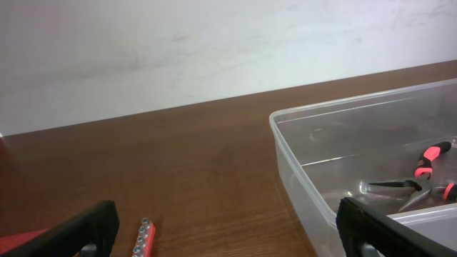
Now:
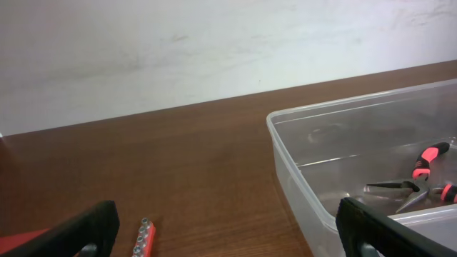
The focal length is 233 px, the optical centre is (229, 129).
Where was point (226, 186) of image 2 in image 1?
[226, 186]
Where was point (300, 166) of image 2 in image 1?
[302, 165]
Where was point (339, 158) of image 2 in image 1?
[341, 158]
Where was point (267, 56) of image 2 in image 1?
[267, 55]
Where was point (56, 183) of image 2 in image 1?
[55, 183]
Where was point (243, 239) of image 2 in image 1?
[244, 239]
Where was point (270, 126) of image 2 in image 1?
[272, 125]
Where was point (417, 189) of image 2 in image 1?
[419, 188]
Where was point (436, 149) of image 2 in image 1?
[438, 148]
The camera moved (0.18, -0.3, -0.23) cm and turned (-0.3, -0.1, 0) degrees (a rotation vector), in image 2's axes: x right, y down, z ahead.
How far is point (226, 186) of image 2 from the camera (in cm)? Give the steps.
Same point in image 1: (226, 186)
Lens distortion: small
With the camera's turn undone = (226, 186) rotated by (0.3, 0.1, 0) degrees = (226, 185)
Shift in y = 185 - 186 = -1 px, too small to triangulate
Depth by eye ≈ 34.7 cm
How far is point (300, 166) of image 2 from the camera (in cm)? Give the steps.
Same point in image 1: (302, 165)
Lens distortion: small
With the camera's turn undone = (302, 165) rotated by (0.3, 0.1, 0) degrees = (302, 164)
Shift in x = 302 - 300 = 2 px, too small to triangulate
Depth by eye ≈ 35.8 cm
